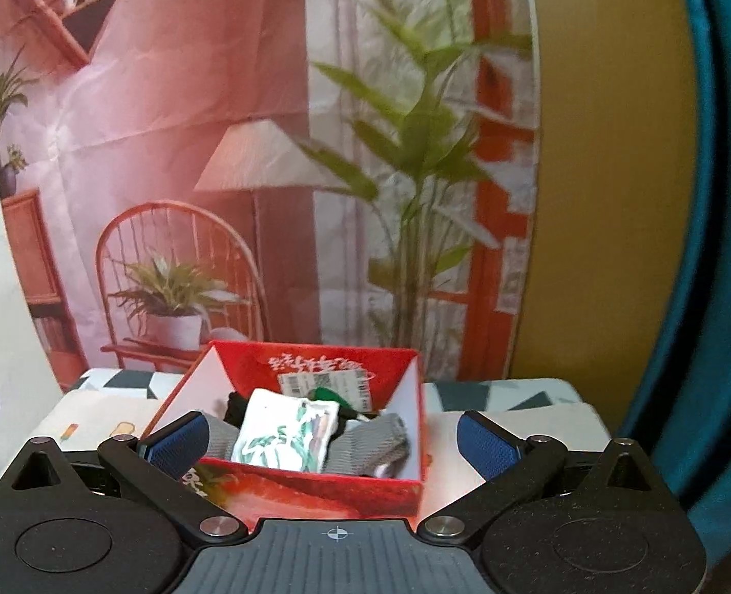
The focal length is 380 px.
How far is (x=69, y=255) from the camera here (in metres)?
0.71

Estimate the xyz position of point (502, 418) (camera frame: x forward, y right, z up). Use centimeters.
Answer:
(57.5, 22.7, -19.3)

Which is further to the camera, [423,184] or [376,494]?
[423,184]

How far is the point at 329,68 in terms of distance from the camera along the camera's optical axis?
560 mm

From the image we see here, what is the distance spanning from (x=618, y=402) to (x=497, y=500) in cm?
92.1

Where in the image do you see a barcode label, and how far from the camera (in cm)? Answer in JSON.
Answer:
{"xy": [326, 384], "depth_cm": 55.5}

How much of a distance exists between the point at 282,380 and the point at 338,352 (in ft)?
0.34

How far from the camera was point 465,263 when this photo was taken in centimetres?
69.4

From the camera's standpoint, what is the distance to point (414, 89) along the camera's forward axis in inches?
22.52

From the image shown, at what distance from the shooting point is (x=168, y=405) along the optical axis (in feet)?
1.36

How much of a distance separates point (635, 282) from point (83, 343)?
52.03 inches

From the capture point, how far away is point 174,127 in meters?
0.60

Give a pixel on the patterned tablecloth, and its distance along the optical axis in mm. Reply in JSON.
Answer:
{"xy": [515, 402], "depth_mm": 615}

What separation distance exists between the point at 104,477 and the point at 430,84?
66.2 cm

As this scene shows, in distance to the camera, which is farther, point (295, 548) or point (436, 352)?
point (436, 352)

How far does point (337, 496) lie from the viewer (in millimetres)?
336

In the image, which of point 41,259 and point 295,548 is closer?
point 295,548

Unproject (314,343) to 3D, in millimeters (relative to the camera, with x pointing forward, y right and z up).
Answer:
(786, -105, -95)

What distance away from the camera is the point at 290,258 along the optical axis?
70.9 centimetres

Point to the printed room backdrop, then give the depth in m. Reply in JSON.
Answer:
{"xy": [146, 120], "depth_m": 0.592}
